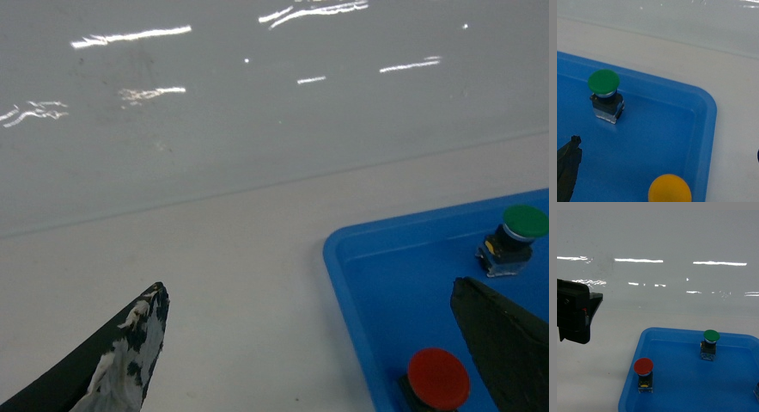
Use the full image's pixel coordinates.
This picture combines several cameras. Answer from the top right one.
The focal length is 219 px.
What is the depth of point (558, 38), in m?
0.445
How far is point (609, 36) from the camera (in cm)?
45.7
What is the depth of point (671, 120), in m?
0.333
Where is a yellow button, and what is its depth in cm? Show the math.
Location: (669, 198)
Endpoints: (648, 198), (691, 198)
Size in pixels = 691 - 648 = 43 px
Physical size ≈ 4.0 cm
Distance = focal length × physical size / size in pixels = 219 × 4.0 / 43 = 20.4 cm
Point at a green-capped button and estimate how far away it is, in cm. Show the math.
Location: (603, 83)
Endpoints: (587, 82), (619, 82)
Size in pixels = 619 - 587 = 32 px
Physical size ≈ 4.0 cm
Distance = focal length × physical size / size in pixels = 219 × 4.0 / 32 = 27.4 cm
